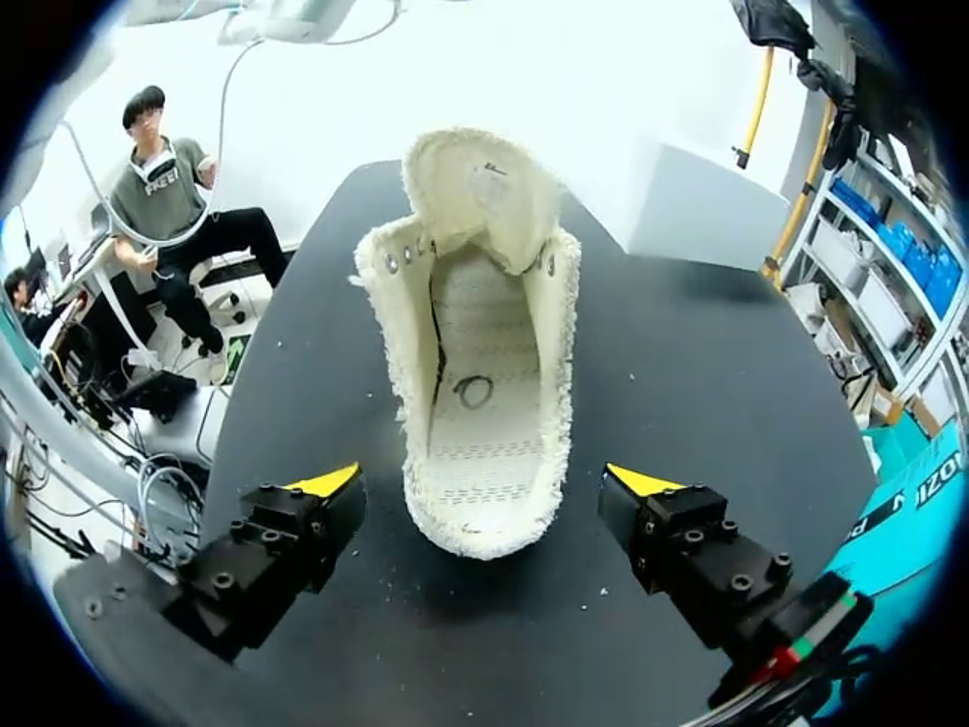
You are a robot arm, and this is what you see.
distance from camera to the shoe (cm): 18.2
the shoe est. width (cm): 8.1
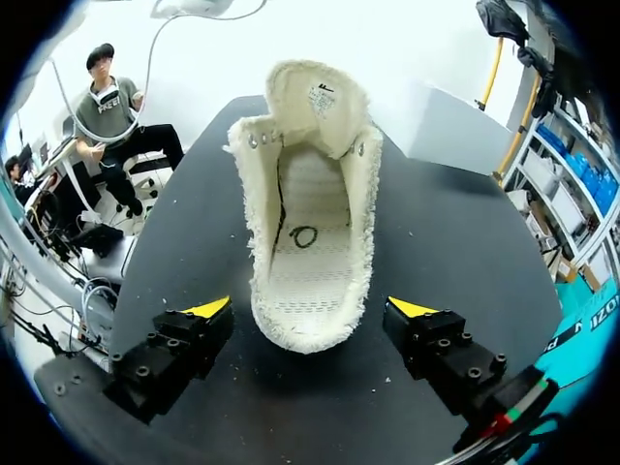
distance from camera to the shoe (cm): 19.6
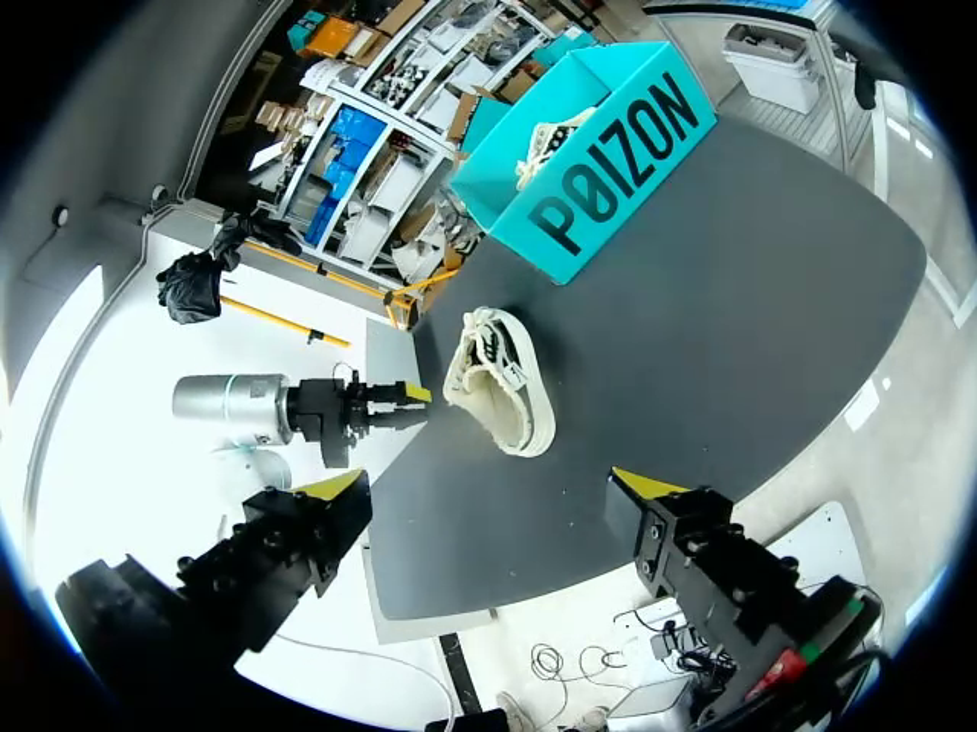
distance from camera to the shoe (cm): 42.1
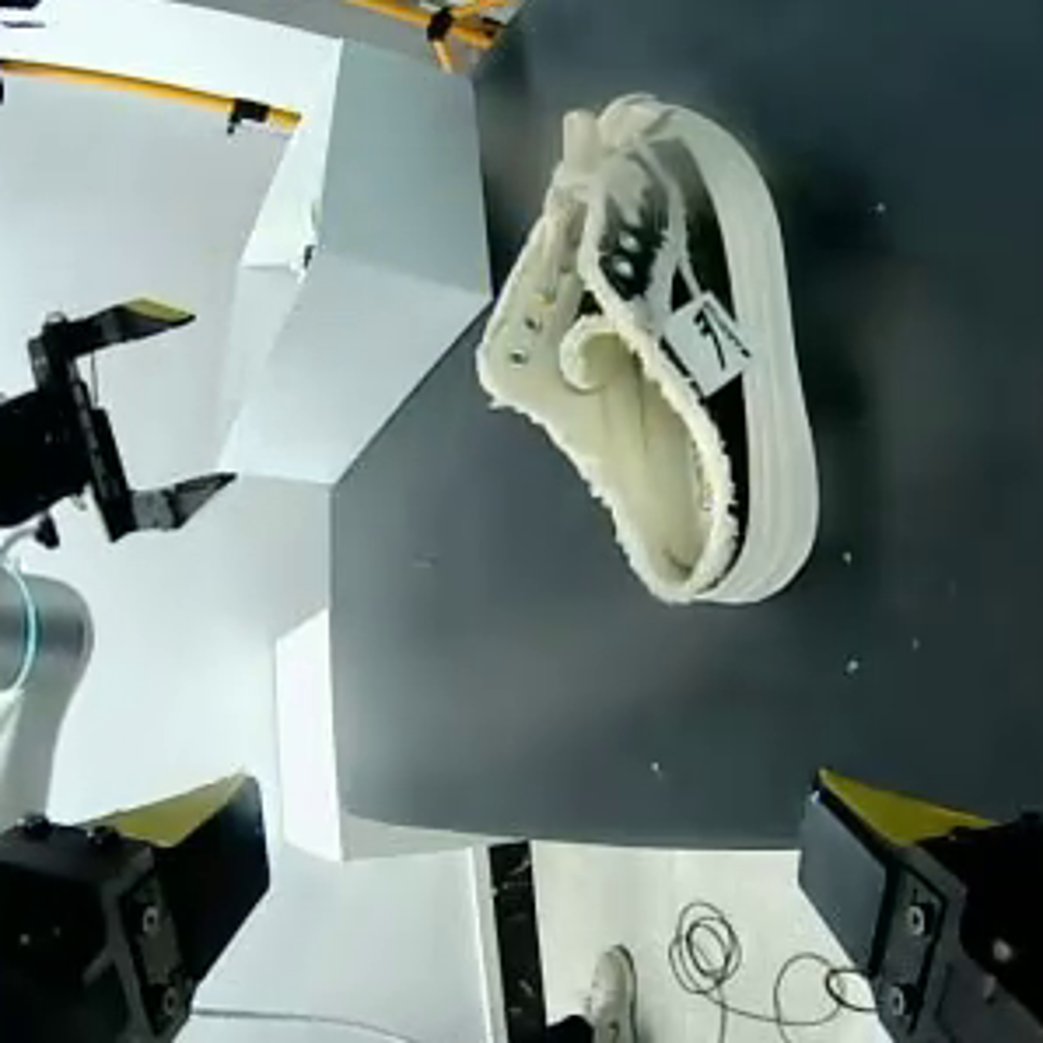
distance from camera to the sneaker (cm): 25.5
